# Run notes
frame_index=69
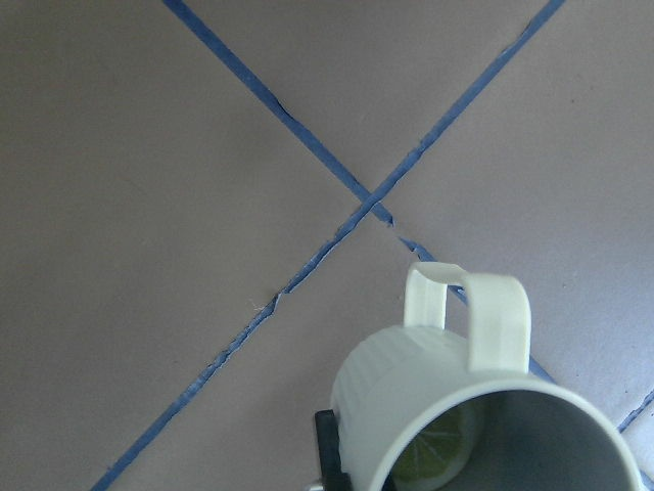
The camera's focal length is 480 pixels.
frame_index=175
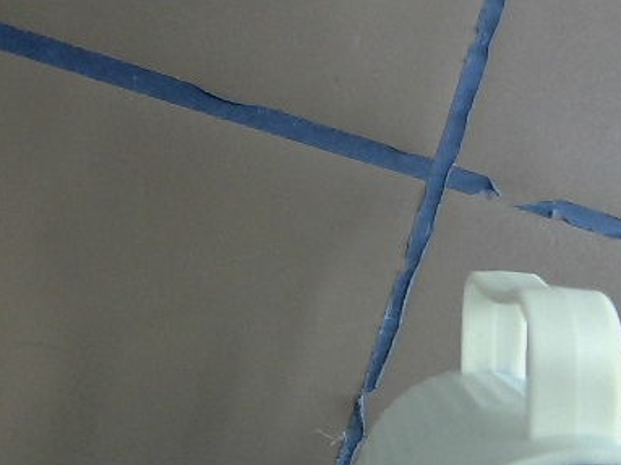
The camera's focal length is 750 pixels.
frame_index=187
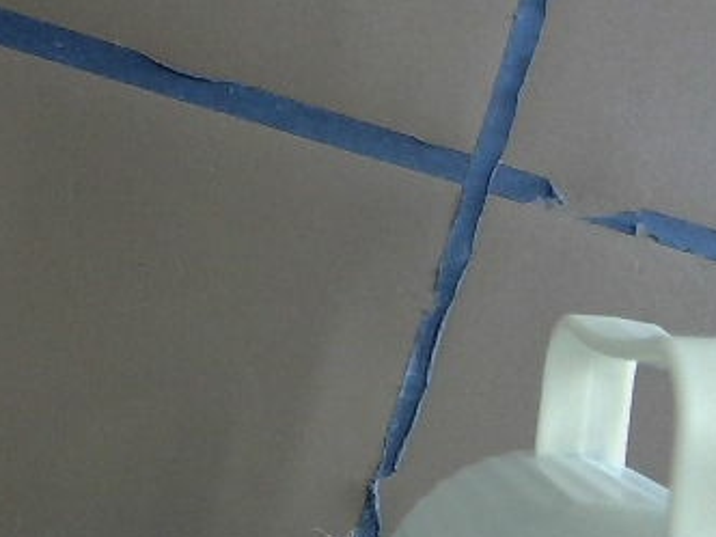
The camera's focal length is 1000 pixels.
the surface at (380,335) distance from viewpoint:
323 mm
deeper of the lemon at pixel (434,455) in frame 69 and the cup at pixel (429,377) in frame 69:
the lemon
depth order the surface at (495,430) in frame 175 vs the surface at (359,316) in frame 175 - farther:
the surface at (359,316) in frame 175
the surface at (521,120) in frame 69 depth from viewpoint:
406 mm
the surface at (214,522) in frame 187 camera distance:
321 mm
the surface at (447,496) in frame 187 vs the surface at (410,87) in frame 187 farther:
the surface at (410,87) in frame 187
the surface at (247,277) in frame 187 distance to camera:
309 mm
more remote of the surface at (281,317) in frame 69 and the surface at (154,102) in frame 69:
the surface at (281,317) in frame 69
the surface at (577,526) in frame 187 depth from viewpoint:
179 mm
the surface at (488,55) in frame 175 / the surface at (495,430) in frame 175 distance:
200 mm
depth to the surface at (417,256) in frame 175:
336 mm
